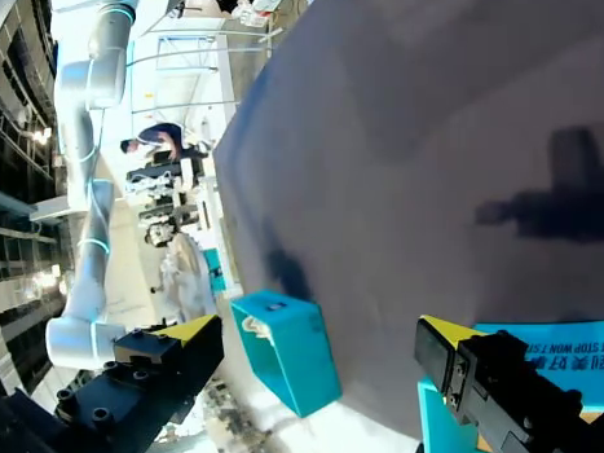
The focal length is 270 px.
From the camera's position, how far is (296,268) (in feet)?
2.336

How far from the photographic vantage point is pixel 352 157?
1.493 feet

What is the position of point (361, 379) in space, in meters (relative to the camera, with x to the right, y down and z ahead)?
(0.134, 0.364, 0.563)

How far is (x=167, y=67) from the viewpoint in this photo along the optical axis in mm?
2803

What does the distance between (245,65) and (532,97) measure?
117.07 inches

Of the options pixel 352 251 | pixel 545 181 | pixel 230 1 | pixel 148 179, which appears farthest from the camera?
pixel 148 179

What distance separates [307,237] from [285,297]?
0.836 ft

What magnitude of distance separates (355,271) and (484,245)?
26.8cm

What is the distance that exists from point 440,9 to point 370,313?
1.711ft

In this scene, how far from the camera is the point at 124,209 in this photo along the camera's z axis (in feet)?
20.406

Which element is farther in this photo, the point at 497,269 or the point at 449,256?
the point at 449,256

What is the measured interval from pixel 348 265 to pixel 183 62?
379.0 centimetres

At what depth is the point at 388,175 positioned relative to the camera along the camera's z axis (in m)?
0.397

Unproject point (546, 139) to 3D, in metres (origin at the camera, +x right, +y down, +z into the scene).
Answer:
(0.253, -0.089, 0.188)

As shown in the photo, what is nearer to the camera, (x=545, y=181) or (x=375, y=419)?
(x=545, y=181)

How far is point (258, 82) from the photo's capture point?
0.713 metres

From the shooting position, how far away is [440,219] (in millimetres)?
334

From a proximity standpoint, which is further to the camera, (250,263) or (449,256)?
(250,263)

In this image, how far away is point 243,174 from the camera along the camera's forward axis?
920 millimetres

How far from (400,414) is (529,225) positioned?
0.480 m

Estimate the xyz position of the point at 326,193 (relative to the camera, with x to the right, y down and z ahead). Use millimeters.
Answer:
(49, -66, 541)

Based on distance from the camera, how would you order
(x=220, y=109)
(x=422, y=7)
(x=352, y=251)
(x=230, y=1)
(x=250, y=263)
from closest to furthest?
(x=422, y=7)
(x=352, y=251)
(x=250, y=263)
(x=230, y=1)
(x=220, y=109)

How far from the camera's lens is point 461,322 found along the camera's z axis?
32.6 cm
